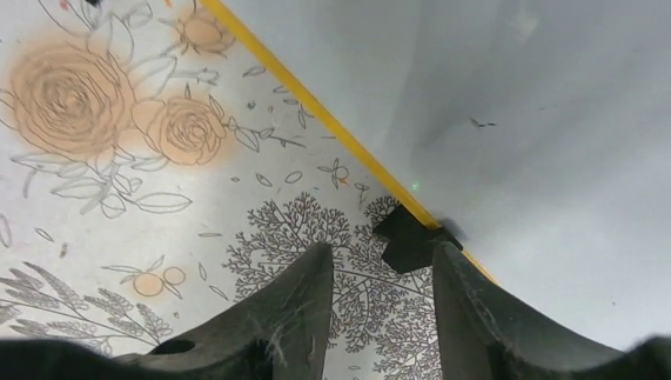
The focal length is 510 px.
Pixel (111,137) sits 8 in from the camera.
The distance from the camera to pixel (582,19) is 6 in.
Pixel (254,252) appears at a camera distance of 9 in.
